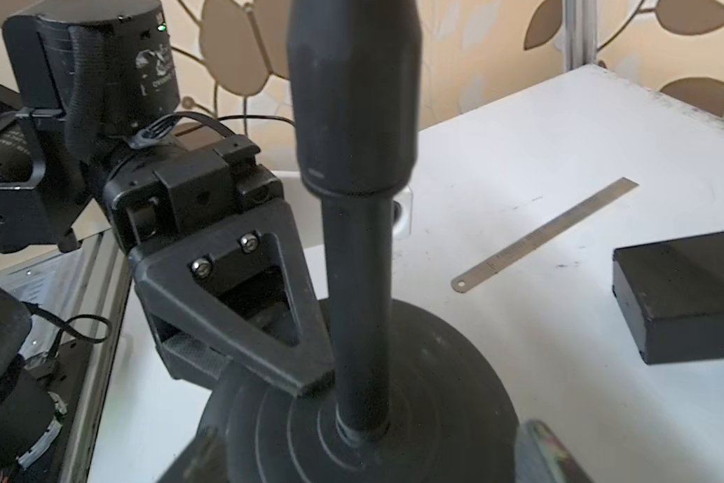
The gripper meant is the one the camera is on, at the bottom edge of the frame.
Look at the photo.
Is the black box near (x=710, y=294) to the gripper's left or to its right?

I'd say right.

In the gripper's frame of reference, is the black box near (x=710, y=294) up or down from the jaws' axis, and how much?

It's 11.4 centimetres down in the gripper's frame.

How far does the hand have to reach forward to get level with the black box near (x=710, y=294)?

That'd be 19.1 centimetres.

